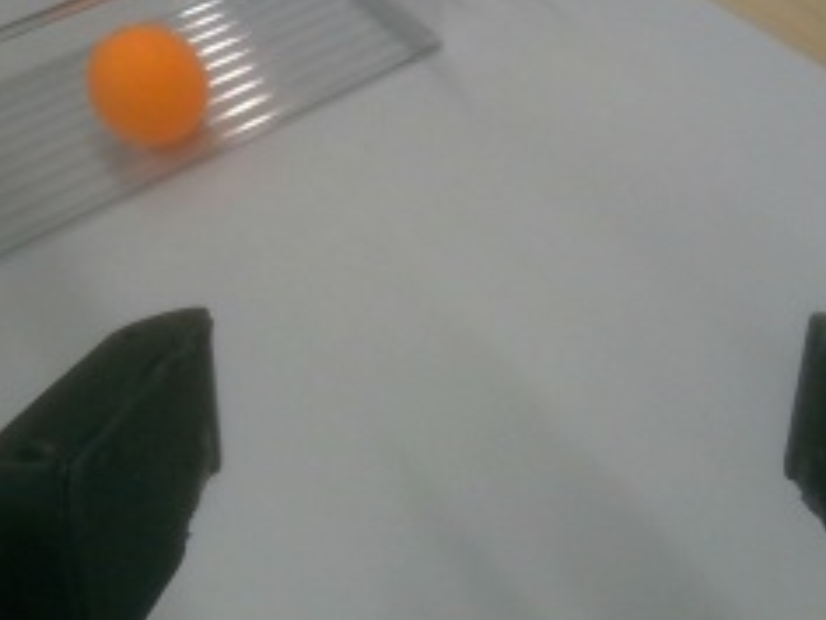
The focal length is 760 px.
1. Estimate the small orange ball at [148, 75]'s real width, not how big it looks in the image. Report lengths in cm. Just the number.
3.9
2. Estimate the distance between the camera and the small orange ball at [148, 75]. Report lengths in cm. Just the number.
25.6
